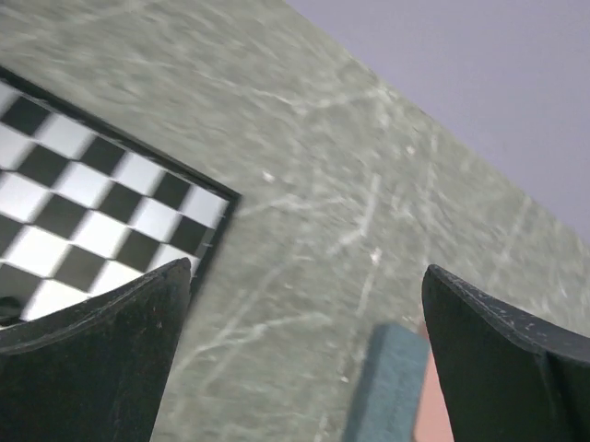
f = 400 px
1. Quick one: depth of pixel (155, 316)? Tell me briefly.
Roughly 0.121 m.
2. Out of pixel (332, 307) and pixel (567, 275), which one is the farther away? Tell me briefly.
Pixel (567, 275), by depth.
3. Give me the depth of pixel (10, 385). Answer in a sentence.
I'd estimate 0.067 m.
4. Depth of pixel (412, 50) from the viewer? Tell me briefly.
Depth: 0.578 m.
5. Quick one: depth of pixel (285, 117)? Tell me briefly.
Estimated at 0.533 m.
